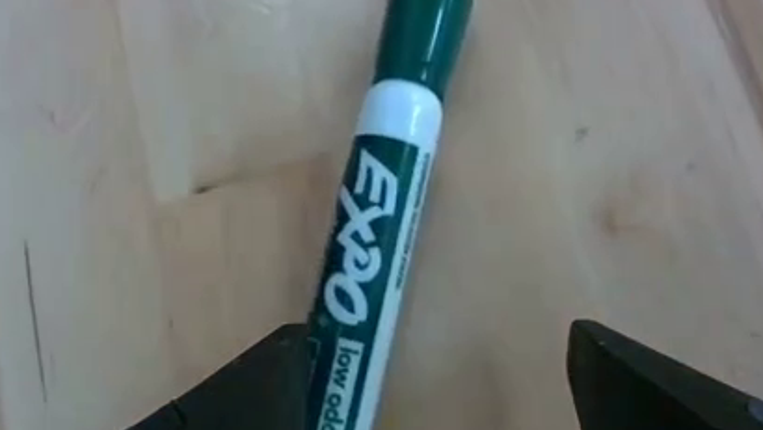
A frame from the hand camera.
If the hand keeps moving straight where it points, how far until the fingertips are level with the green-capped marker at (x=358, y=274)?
Approx. 0.5 centimetres
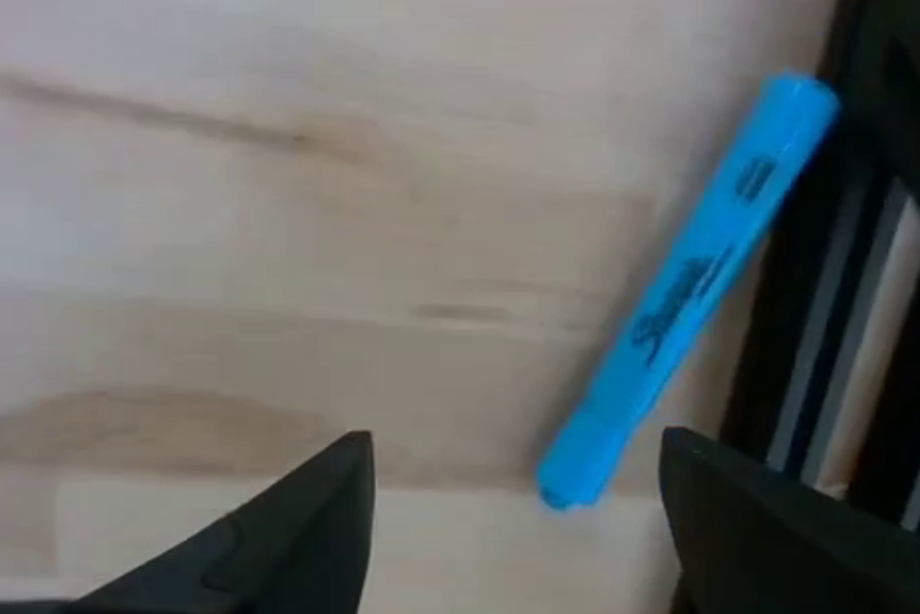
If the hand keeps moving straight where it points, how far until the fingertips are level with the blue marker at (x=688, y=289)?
Approx. 5.7 centimetres
